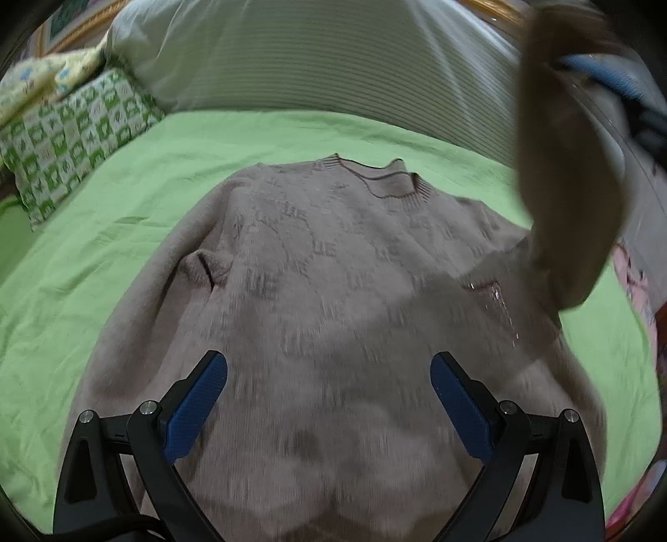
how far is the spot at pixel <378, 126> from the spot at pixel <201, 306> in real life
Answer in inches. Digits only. 16.4
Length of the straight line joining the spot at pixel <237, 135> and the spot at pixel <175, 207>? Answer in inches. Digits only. 7.1
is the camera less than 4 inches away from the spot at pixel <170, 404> Yes
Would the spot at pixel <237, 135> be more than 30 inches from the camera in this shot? No
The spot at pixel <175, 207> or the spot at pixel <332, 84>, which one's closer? spot at pixel <175, 207>
